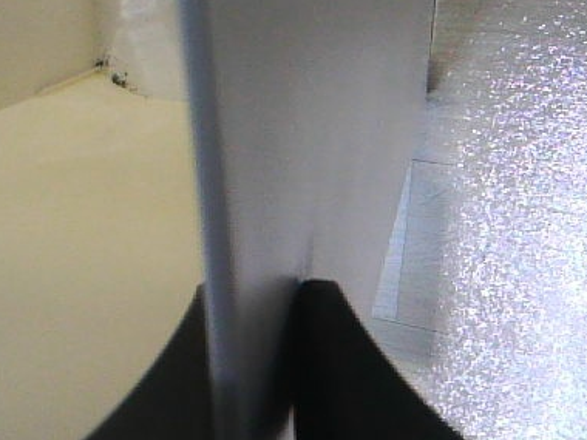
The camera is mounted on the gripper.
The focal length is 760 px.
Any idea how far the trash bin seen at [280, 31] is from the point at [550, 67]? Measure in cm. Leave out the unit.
50.7
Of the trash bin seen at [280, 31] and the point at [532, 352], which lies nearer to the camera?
trash bin seen at [280, 31]
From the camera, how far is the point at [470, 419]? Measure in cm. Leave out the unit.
63.1
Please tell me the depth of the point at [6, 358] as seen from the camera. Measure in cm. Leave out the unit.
25.9
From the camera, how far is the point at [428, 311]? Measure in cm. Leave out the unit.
62.2
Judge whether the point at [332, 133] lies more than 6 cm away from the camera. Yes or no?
Yes.
